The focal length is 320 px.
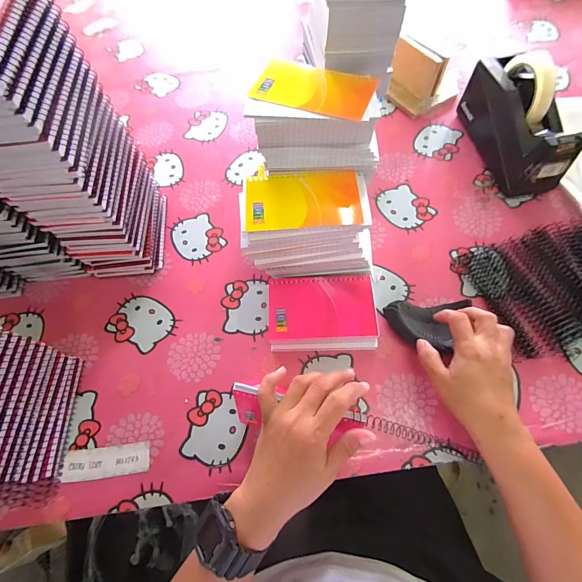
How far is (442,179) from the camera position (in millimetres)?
510

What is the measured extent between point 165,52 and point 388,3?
58.1 cm

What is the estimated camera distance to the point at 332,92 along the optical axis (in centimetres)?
34.8

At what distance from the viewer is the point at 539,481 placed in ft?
0.910

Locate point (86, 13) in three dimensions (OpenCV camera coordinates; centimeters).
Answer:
(-52.1, -70.9, 82.1)

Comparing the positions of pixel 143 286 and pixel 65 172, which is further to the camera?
pixel 143 286

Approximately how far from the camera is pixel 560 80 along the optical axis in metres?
0.584

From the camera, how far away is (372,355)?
0.400 meters

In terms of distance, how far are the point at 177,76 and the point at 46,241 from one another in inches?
18.63

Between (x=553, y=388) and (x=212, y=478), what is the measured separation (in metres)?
0.403

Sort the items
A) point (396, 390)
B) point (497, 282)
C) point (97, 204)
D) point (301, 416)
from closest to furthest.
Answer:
1. point (301, 416)
2. point (97, 204)
3. point (396, 390)
4. point (497, 282)

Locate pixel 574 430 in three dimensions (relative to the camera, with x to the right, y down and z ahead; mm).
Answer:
(312, 154, 353)

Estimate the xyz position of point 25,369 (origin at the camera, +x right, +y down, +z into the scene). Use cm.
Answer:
(-27.0, 8.0, 32.8)

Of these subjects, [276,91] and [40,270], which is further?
[40,270]

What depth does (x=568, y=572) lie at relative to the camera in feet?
0.866

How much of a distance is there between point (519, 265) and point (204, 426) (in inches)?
17.95

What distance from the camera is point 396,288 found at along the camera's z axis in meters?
0.436

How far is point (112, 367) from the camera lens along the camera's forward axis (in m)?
0.412

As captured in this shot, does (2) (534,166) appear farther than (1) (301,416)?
Yes

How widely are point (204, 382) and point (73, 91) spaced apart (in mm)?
335

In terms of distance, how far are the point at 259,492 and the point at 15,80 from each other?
1.239 ft

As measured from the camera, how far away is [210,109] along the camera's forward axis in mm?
612

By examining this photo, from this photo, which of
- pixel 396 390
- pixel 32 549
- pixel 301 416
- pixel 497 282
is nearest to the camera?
pixel 301 416
